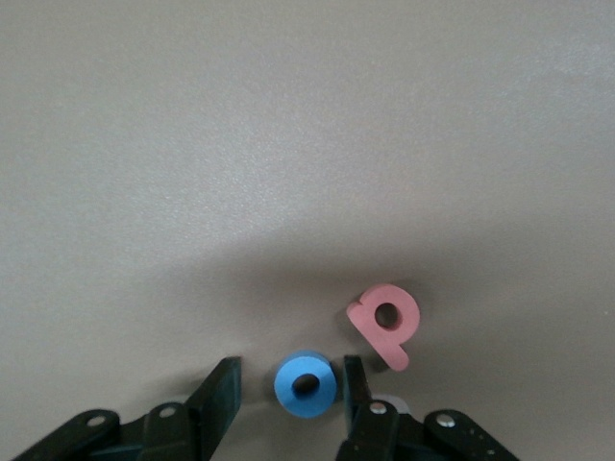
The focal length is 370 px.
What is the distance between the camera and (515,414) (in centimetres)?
15.9

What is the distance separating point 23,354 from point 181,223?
0.279 ft

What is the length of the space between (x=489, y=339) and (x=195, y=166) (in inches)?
5.71

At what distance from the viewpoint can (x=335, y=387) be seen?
6.07 inches

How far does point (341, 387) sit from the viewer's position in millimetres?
158

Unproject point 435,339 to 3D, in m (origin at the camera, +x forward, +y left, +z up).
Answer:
(0.159, -0.054, -0.045)

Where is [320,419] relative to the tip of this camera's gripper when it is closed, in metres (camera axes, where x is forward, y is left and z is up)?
(-0.007, -0.015, -0.016)

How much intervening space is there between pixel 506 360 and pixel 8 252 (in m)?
0.21

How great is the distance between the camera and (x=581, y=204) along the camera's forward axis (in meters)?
0.16

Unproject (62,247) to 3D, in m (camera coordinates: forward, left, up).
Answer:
(0.153, 0.103, -0.005)

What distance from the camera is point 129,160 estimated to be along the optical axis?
0.506 feet

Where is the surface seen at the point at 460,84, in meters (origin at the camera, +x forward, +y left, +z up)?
(0.158, -0.064, 0.064)

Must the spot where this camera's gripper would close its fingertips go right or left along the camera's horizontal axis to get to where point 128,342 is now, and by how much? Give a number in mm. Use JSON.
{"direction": "left", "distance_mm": 66}

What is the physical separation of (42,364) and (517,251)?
206mm

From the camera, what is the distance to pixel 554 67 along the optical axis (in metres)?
0.16

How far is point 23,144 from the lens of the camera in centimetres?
15.3

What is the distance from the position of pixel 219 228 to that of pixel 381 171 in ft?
0.24

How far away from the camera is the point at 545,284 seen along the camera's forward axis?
0.524ft

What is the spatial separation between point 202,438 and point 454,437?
0.252 ft

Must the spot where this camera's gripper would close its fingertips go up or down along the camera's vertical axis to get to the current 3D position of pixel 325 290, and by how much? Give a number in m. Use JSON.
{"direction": "up", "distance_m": 0.039}

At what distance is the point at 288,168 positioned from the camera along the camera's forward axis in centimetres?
15.6

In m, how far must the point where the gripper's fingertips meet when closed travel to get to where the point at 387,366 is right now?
0.04
